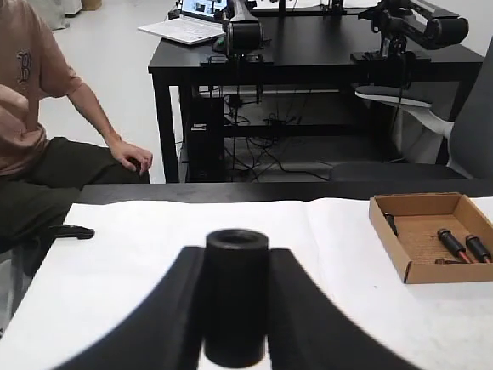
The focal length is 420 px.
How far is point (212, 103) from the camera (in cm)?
206.8
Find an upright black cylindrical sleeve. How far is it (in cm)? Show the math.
Location: (236, 315)
Endpoints: (235, 367), (237, 229)
Size in pixels = sqrt((237 - 235)^2 + (367 - 229)^2) = 138 px
True size: about 3.6 cm
Depth = focal length * true size / size in pixels = 420 * 3.6 / 138 = 11.0 cm
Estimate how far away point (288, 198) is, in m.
0.760
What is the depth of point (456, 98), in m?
1.529
